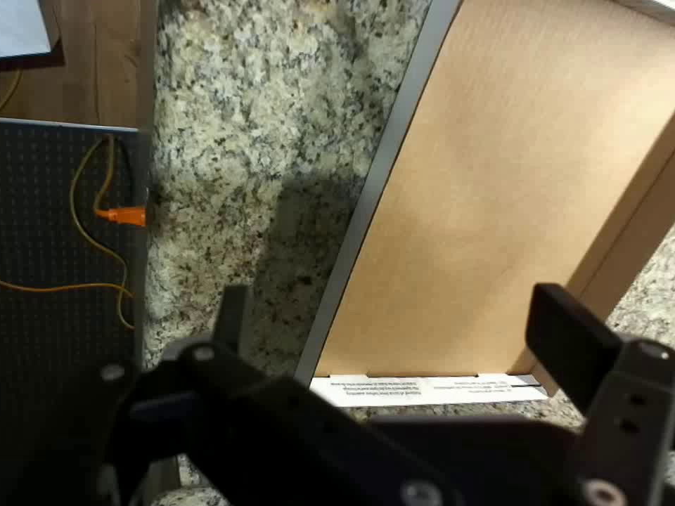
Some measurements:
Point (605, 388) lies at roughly 101 millimetres from the camera.
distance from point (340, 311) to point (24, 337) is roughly 1228 millimetres
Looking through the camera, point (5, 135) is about 1068 millimetres away.
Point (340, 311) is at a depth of 485 millimetres.
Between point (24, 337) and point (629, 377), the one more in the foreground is point (629, 377).
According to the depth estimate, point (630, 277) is 564 millimetres from the camera.
